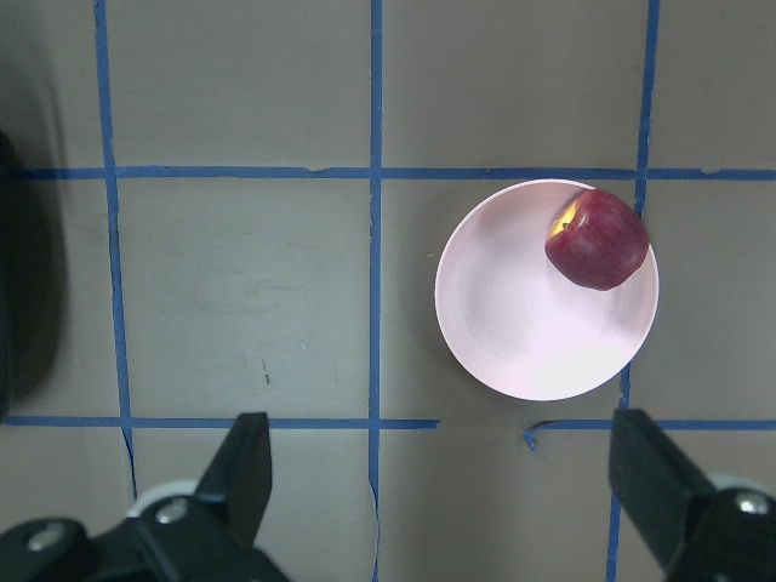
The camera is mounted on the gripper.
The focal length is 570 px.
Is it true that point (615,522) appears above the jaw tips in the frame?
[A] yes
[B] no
B
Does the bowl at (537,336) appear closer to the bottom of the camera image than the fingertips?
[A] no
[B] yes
A
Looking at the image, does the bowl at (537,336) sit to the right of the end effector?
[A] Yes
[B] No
A
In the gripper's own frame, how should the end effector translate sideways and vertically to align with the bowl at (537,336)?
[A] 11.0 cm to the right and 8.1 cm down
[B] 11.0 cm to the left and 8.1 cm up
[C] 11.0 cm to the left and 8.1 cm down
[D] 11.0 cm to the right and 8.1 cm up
A
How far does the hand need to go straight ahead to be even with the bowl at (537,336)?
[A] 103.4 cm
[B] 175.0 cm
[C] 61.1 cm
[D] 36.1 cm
D
